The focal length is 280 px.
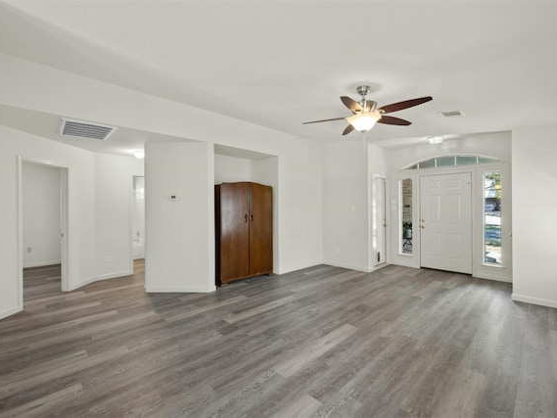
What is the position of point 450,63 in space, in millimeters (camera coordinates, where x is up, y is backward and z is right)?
(1325, -2573, 1560)

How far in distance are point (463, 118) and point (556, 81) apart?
1.19m

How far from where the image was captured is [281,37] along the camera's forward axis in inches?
85.7

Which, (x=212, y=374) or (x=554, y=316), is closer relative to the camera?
(x=212, y=374)

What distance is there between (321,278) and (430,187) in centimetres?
306

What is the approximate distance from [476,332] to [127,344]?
369 centimetres

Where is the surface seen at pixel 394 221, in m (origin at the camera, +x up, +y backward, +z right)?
(-0.29, -6.34, 2.59)

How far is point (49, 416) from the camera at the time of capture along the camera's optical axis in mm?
1772

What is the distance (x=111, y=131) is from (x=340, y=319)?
374 cm

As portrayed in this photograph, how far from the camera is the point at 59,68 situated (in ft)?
9.16

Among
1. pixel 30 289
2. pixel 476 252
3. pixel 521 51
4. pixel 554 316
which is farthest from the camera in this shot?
pixel 476 252

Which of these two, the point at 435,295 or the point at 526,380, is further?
the point at 435,295

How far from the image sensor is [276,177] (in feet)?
17.7

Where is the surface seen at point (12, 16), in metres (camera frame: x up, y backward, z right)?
(1.40, -1.95, -1.93)

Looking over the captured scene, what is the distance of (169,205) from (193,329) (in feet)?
6.60

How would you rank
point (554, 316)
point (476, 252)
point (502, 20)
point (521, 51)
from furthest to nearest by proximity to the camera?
1. point (476, 252)
2. point (554, 316)
3. point (521, 51)
4. point (502, 20)

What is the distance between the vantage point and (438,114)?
3.87m

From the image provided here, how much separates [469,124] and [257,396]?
4621 millimetres

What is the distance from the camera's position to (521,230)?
4205 millimetres

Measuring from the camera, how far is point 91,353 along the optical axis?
255cm

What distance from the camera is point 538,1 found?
180 cm

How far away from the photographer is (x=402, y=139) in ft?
17.7

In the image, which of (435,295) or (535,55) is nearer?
(535,55)
